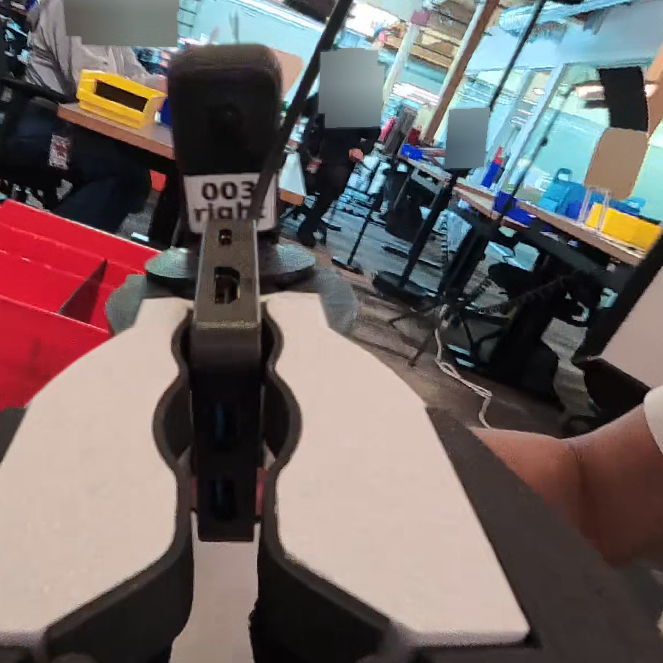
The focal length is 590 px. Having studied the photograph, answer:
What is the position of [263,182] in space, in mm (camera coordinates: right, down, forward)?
(-31, -61, 243)

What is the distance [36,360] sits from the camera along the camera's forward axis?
38.8cm

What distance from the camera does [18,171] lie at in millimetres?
2025

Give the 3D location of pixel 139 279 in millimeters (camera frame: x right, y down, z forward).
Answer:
(-82, -22, 236)

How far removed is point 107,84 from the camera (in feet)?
5.694

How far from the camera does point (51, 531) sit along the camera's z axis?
0.067m

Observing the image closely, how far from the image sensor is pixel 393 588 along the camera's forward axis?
68mm

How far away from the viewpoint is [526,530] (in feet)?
0.257

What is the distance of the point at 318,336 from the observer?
11.3 cm

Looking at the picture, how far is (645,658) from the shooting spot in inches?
2.58

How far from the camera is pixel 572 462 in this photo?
1.503 ft
